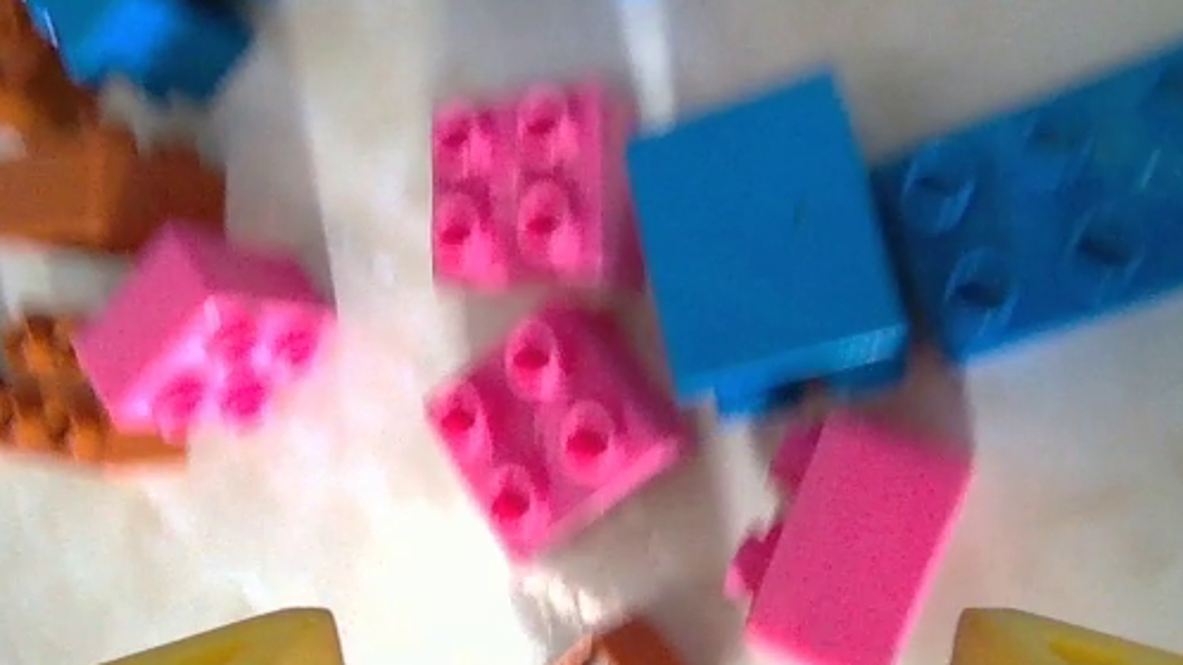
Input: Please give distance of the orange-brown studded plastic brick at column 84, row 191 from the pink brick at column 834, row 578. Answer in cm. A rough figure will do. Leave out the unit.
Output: 15
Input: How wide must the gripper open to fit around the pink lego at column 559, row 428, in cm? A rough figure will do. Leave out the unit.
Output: 3
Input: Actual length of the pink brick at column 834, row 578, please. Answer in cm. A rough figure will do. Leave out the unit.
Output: 3
